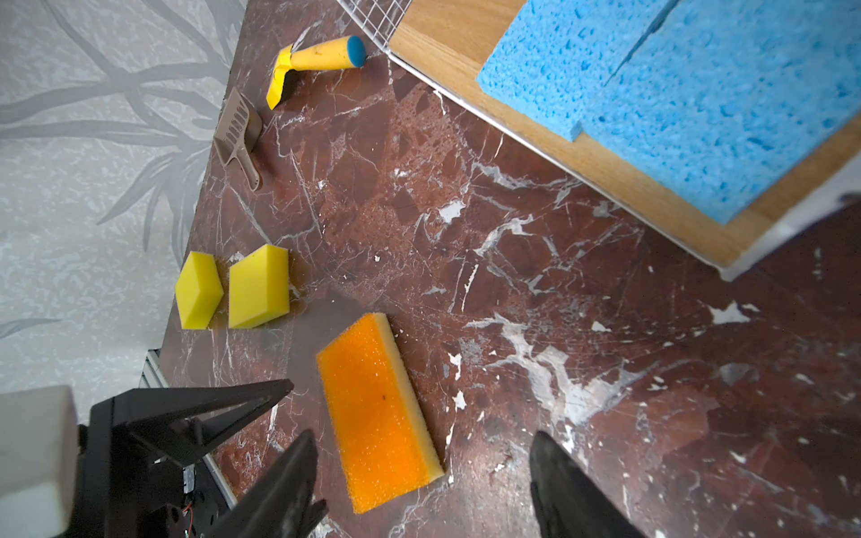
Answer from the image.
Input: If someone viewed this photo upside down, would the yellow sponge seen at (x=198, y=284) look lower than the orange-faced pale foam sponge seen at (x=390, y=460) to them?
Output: Yes.
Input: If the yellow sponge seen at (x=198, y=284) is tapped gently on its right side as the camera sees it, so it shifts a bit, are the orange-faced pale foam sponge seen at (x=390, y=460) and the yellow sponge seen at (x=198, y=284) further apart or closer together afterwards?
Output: Further apart.
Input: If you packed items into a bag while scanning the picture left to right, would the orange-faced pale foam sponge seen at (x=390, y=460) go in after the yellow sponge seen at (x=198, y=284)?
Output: Yes.
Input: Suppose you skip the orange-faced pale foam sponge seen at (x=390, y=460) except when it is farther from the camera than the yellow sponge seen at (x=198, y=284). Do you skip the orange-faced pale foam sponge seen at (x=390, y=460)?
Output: Yes.
